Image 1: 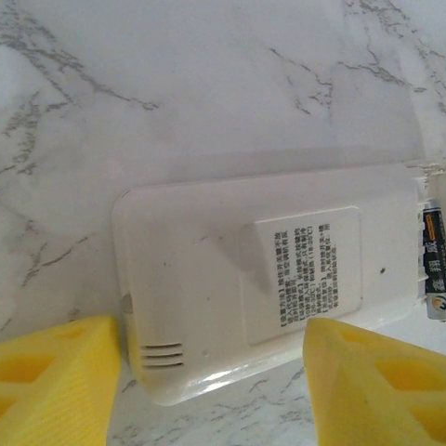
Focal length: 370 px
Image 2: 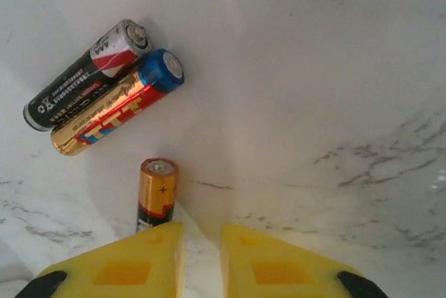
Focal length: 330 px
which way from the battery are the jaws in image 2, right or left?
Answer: right
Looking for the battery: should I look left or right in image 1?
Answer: right
